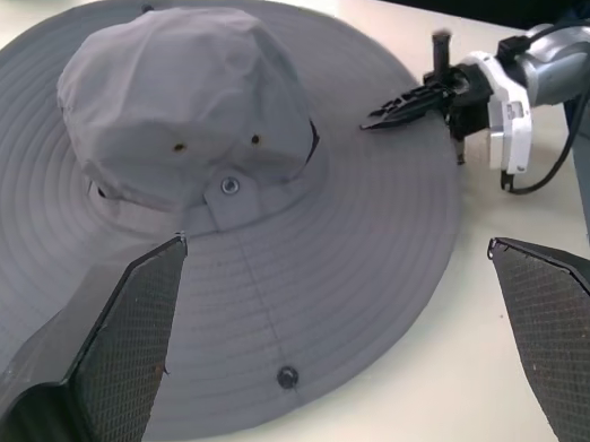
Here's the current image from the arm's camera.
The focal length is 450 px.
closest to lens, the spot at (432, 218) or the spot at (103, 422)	The spot at (103, 422)
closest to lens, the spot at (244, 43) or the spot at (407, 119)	The spot at (244, 43)
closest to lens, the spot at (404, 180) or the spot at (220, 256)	The spot at (220, 256)
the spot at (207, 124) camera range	0.25 m
